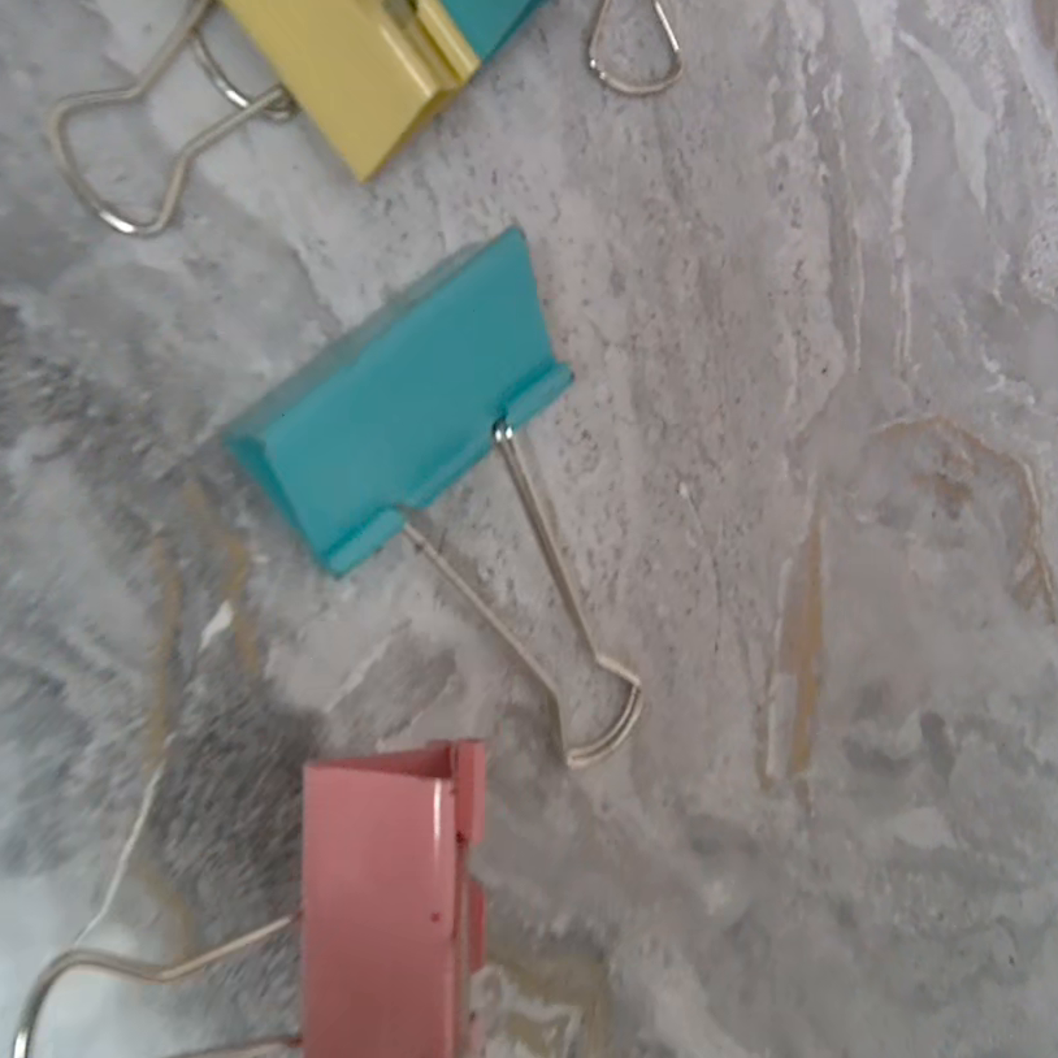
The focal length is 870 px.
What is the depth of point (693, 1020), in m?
0.170
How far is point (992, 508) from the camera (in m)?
0.194
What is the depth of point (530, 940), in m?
0.157
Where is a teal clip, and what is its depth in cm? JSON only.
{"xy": [397, 402], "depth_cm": 13.2}
